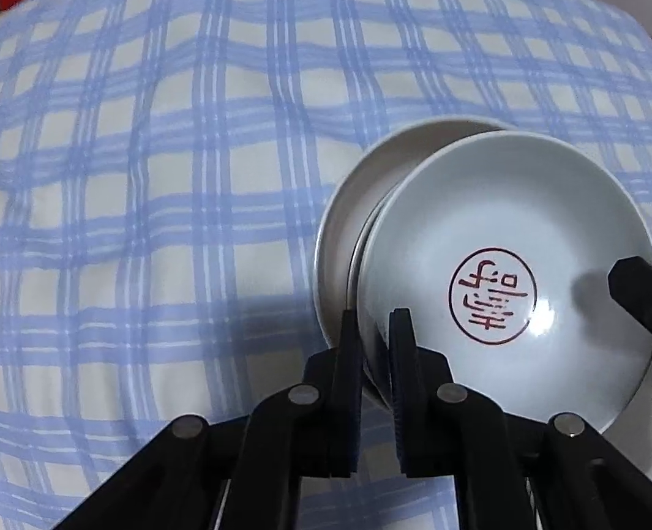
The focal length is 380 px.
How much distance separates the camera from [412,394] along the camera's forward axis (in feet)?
0.264

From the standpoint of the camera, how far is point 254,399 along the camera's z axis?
17.8 centimetres

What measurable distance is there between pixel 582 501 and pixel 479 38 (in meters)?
0.319

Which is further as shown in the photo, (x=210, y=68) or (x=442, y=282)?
(x=210, y=68)

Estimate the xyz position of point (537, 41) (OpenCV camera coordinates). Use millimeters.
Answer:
(186, -199, 257)

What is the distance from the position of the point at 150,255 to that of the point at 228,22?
17.0 cm

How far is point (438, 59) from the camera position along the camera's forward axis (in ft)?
0.784

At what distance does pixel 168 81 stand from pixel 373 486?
0.876 feet

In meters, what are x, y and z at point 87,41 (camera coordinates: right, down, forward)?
(-0.204, -0.171, 0.222)

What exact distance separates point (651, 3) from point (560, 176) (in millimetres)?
1395

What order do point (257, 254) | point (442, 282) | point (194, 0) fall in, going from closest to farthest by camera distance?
point (442, 282) < point (257, 254) < point (194, 0)

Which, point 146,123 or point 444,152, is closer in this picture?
point 444,152

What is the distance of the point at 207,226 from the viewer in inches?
7.63

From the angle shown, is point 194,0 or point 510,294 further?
point 194,0

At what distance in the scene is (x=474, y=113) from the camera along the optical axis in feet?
0.733

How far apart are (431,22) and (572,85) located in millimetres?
136

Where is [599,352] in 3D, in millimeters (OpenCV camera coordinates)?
(115, 42, 129)

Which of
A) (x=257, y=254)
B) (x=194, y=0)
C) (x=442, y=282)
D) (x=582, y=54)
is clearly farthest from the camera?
(x=582, y=54)

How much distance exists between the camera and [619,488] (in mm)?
42

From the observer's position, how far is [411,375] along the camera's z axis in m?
0.086

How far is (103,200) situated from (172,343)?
0.319ft

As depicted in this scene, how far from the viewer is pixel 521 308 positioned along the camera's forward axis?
0.147 metres

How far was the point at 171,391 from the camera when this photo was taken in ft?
0.563
